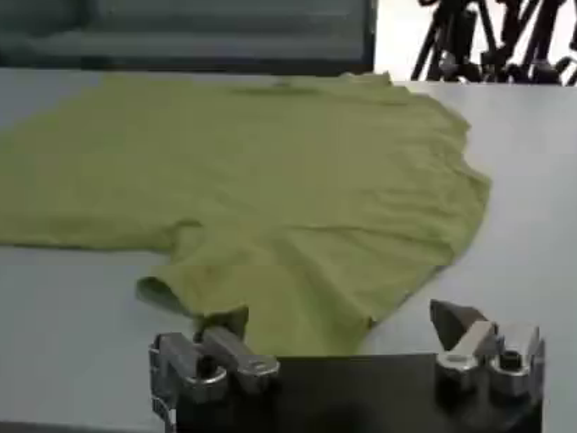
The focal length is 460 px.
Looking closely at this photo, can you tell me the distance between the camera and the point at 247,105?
604 millimetres

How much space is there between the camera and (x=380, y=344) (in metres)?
0.257

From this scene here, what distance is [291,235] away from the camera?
34.1 cm

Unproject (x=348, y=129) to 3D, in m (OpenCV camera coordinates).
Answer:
(0.070, -0.100, 0.526)

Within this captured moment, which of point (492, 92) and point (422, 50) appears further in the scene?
point (422, 50)

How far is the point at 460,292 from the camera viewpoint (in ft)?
0.950

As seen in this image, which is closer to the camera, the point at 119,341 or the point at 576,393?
the point at 576,393

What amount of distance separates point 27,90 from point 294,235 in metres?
0.548

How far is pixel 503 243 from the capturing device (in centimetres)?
33.1

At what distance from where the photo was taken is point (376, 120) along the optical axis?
1.789 feet

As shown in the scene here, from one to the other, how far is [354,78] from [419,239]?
414mm

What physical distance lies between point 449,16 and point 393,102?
756 millimetres

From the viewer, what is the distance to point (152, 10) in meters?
1.553

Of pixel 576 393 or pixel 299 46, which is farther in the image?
pixel 299 46

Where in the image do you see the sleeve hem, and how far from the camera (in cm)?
(277, 319), 27.5 cm

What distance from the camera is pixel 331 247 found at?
0.331 metres

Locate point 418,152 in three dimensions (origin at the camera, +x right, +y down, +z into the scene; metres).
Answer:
(0.134, -0.065, 0.466)

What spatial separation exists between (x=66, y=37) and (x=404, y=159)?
1.269m
